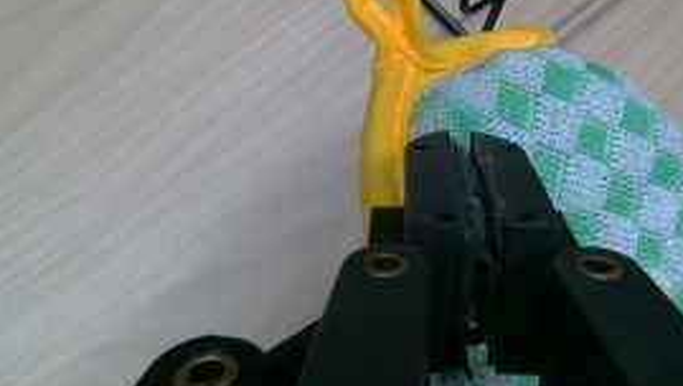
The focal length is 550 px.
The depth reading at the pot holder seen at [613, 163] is 128 millimetres.
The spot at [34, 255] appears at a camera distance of 196 millimetres.
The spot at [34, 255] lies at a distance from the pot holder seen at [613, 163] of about 182 millimetres.
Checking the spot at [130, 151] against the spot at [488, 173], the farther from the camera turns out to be the spot at [130, 151].
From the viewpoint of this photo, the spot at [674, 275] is 123 millimetres away.
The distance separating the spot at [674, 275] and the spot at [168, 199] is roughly 162 millimetres.
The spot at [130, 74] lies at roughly 220 millimetres from the camera.
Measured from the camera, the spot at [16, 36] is 224 millimetres away.
